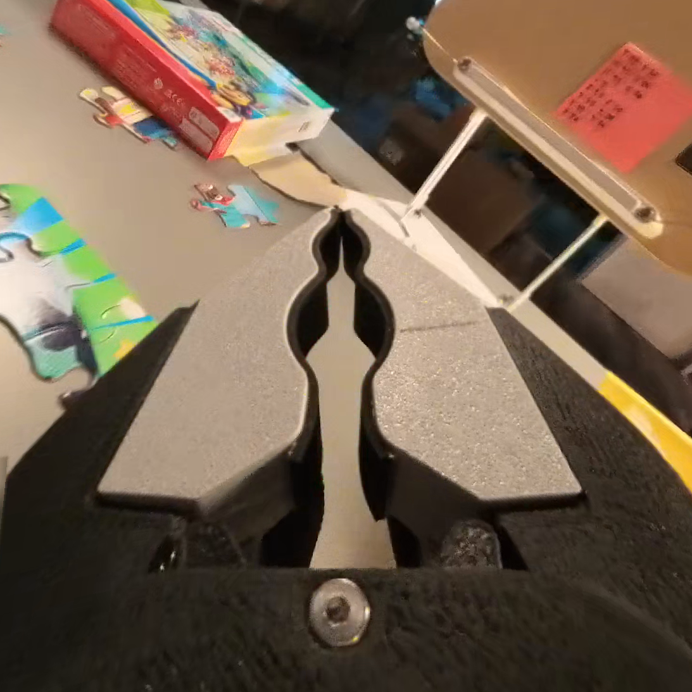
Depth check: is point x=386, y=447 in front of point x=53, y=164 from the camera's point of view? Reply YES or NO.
YES.
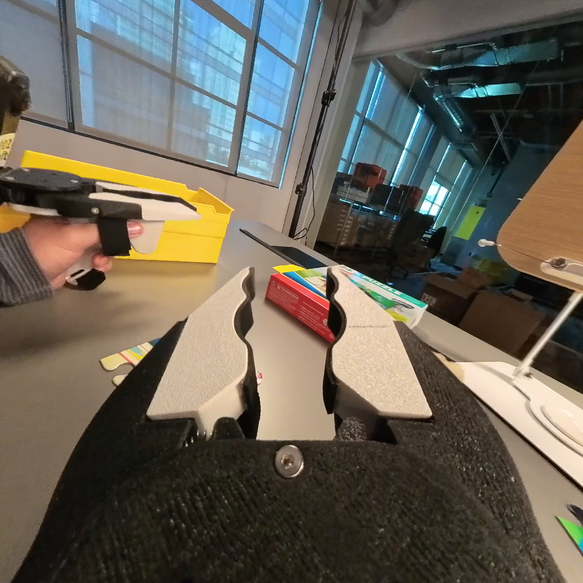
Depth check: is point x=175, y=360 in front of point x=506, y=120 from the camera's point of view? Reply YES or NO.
YES.
